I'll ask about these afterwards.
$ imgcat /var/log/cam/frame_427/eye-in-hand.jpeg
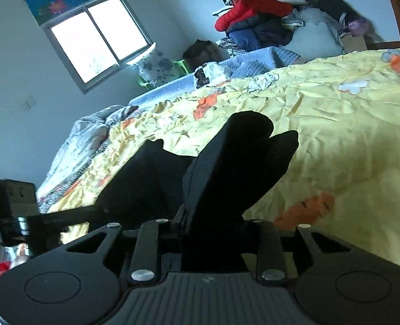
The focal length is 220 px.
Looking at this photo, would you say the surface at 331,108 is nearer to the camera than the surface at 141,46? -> Yes.
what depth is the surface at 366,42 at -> 1.32 metres.
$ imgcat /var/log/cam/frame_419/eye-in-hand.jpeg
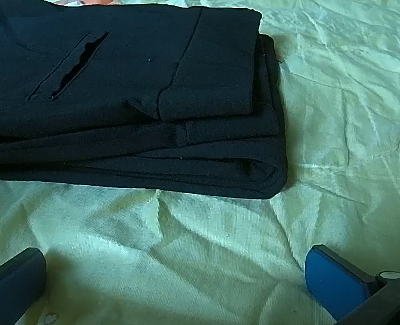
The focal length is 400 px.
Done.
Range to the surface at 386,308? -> 0.08 metres.
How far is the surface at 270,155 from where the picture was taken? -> 0.17 metres.
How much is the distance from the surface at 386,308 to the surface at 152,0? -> 0.38 metres.
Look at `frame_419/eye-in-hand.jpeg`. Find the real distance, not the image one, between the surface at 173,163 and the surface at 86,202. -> 0.04 metres.
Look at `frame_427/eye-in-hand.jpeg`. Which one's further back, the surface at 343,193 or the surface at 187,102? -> The surface at 187,102.
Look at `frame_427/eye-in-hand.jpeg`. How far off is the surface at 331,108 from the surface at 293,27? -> 1.62 metres.
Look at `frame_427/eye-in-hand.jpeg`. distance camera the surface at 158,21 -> 2.50 metres.
